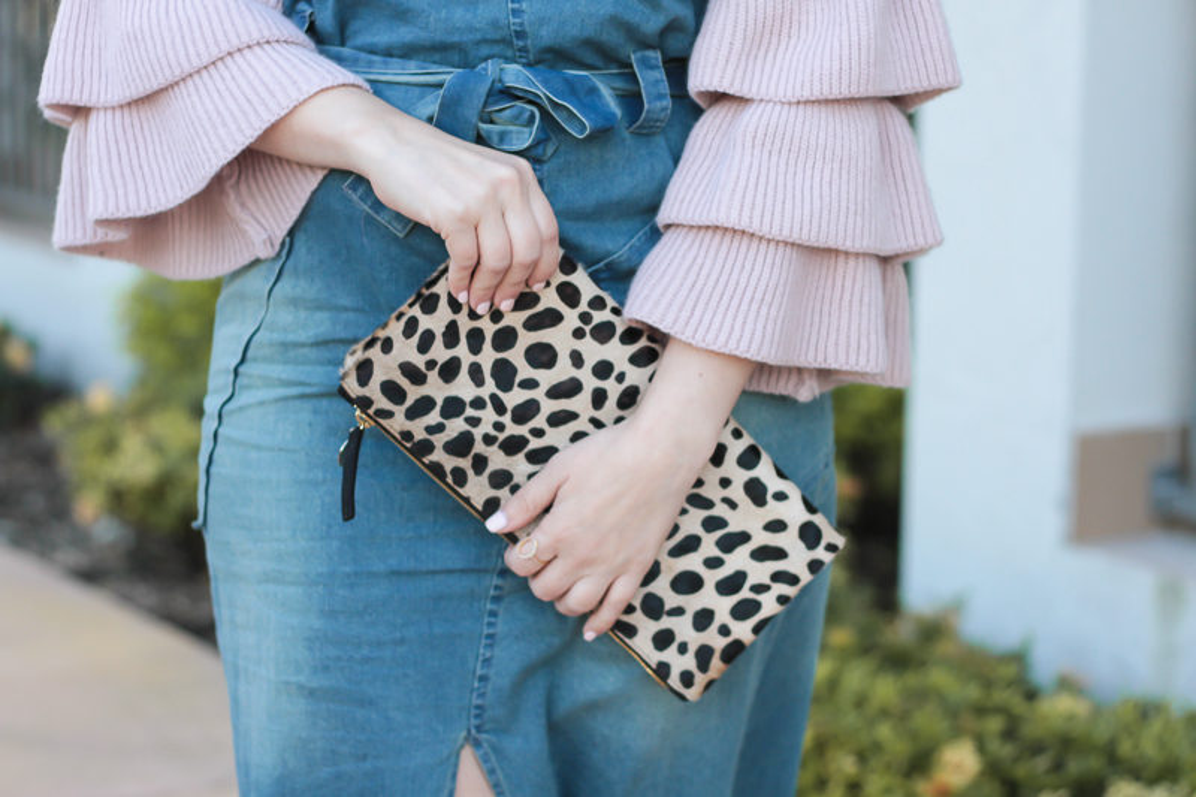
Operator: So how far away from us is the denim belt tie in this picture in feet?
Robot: About 4.4 ft
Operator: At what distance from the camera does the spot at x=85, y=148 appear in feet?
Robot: About 4.4 ft
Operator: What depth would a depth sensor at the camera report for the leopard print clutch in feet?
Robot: About 4.4 ft
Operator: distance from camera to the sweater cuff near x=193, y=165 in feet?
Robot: About 4.3 ft
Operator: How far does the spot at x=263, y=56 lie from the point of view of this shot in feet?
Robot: About 4.2 ft
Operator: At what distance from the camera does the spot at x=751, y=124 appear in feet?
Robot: About 4.4 ft
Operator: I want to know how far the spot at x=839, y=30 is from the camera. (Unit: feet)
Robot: About 4.4 ft
